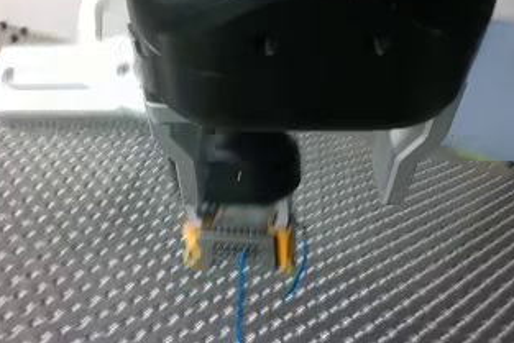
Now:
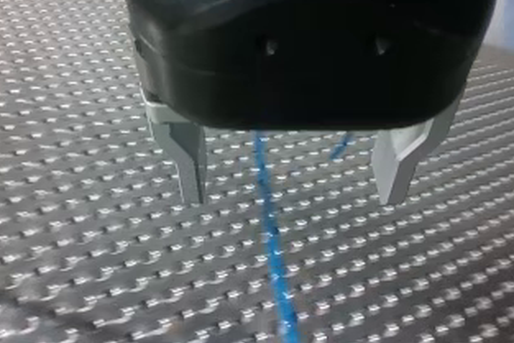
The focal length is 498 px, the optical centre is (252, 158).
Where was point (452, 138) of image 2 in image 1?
[369, 227]
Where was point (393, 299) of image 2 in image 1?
out of view
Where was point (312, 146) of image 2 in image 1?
hidden
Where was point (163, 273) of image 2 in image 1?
out of view
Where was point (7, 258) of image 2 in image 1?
out of view
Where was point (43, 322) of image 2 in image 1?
out of view
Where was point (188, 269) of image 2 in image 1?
out of view
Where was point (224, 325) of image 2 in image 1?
out of view
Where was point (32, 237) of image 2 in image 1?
out of view
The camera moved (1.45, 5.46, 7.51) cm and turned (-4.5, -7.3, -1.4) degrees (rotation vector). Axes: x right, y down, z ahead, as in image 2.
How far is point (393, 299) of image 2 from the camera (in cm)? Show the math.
In image 1: out of view, so can't triangulate
Depth by eye: about 30.0 cm
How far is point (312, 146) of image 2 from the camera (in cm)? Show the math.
In image 1: hidden, so can't triangulate
Depth by eye: about 40.5 cm
